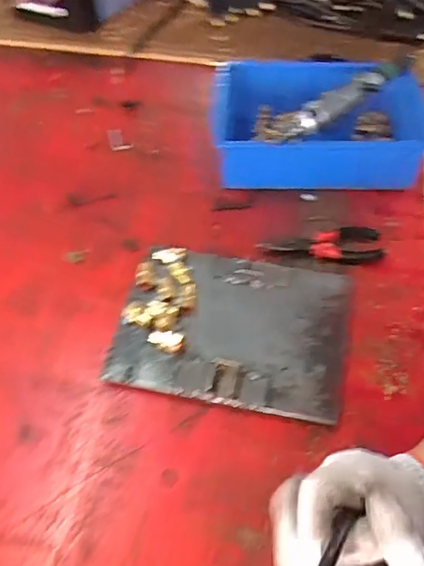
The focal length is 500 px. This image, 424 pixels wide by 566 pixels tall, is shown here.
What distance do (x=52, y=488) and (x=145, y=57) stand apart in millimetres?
777

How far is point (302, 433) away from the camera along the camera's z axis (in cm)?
49.3

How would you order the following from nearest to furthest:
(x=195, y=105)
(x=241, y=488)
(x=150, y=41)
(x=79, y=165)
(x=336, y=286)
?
1. (x=241, y=488)
2. (x=336, y=286)
3. (x=79, y=165)
4. (x=195, y=105)
5. (x=150, y=41)

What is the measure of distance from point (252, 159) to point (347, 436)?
38.2cm

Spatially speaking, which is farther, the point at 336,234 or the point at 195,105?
the point at 195,105

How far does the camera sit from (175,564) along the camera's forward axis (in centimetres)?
43.7

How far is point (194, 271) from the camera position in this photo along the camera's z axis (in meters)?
0.616

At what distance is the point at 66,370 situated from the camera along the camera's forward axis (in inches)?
22.23

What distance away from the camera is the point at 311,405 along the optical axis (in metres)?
0.501

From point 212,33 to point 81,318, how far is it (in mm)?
655

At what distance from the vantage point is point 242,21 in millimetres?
971

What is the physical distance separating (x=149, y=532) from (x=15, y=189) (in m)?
0.547

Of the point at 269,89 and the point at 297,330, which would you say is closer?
the point at 297,330

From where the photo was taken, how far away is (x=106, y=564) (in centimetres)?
43.7

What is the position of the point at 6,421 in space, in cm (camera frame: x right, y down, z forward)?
(-21.3, 14.5, 52.5)

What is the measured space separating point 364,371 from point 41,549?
1.185 ft

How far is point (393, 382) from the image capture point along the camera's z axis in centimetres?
52.6

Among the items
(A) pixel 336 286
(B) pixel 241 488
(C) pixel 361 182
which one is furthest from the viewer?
(C) pixel 361 182

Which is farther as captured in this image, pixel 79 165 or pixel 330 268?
pixel 79 165

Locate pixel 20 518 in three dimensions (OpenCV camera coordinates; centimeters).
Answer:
(-17.9, 22.1, 46.7)

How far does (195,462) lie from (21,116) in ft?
2.240

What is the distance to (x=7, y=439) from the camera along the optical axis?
51.5cm

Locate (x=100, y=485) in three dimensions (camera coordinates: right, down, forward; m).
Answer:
(-0.107, 0.195, 0.475)
